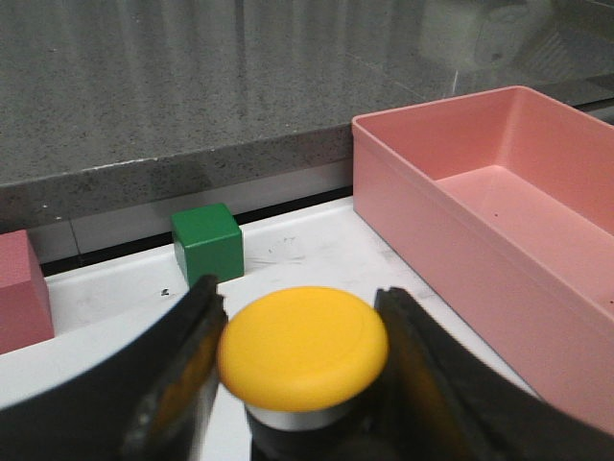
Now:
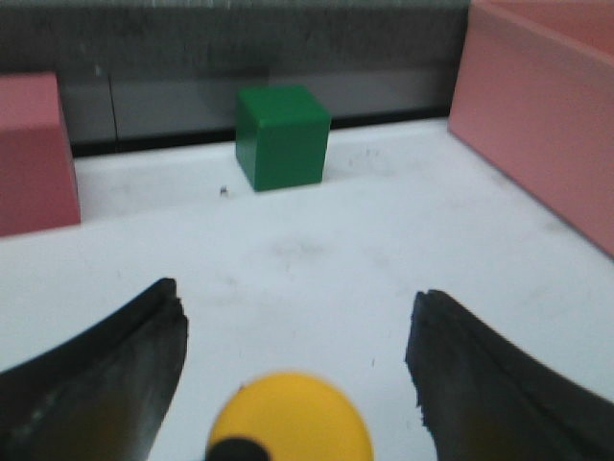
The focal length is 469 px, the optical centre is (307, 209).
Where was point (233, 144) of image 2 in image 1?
[173, 246]
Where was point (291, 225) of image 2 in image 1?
hidden
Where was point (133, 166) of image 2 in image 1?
[94, 279]
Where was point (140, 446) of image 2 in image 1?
on the gripper
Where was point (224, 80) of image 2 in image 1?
[161, 203]
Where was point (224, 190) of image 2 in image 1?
[165, 293]
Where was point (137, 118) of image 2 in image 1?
[94, 240]
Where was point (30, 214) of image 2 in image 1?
[16, 340]
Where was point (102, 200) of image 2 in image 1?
[70, 315]
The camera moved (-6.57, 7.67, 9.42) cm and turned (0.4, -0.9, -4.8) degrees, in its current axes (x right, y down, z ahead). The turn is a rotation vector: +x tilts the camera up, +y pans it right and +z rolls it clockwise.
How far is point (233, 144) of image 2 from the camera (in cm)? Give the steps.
In image 1: (173, 246)
Lens distortion: small
Without the rotation = (173, 246) rotated by (-0.4, 0.9, 4.8) degrees = (178, 238)
Disparity in y = 238 - 144 = 94 px
Pixels from centre = 238 - 209 = 29 px
Depth = (focal length * move down - pixels from centre * move ahead) / disparity = (469 * 7.67 - 29 * 9.42) / 94 = (3597.23 - 273.18) / 94 = 3324.05 / 94 = 35.4 cm
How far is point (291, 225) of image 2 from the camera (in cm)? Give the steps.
In image 1: hidden, so can't triangulate
Estimated depth ~ 28.8 cm
